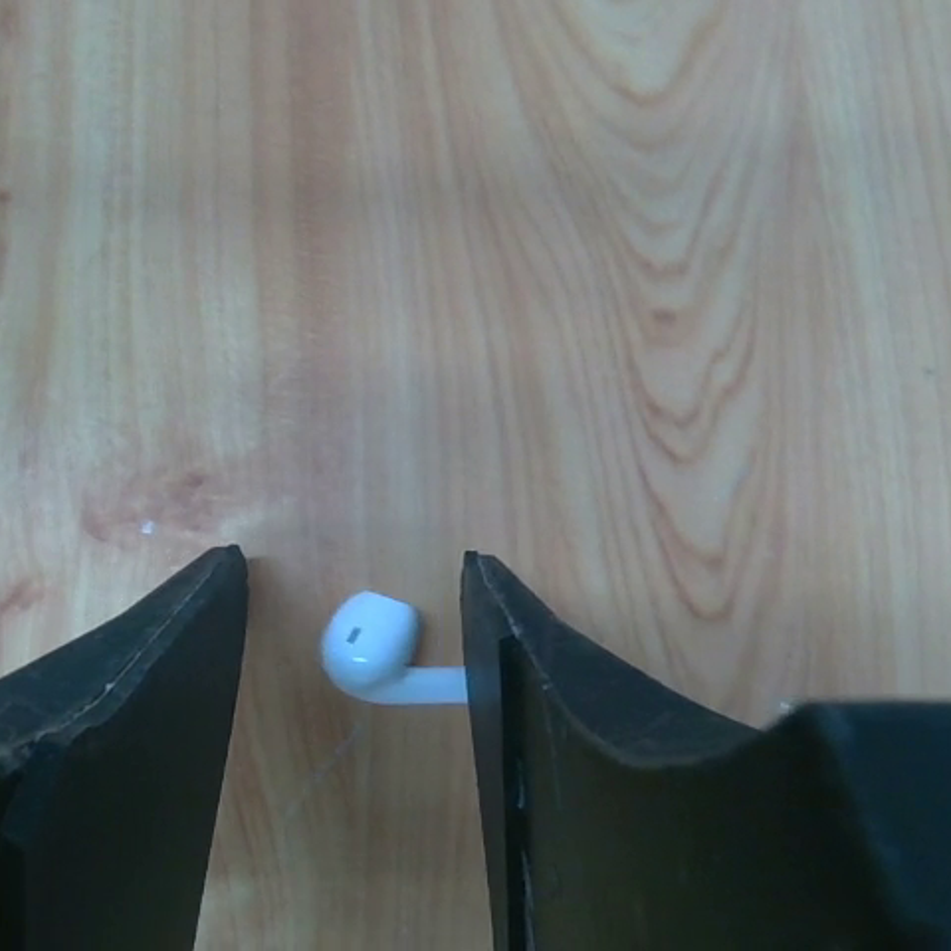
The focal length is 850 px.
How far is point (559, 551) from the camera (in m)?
0.155
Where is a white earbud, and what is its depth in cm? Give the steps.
Position in the image: (371, 633)
Opposite edges: (394, 599), (394, 704)
Size in the image = 704 - 599 = 105 px
True size ≈ 1.9 cm
Distance from the camera = focal length × true size / size in the image = 850 × 1.9 / 105 = 15.4 cm
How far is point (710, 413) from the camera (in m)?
0.158
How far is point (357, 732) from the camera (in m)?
0.151
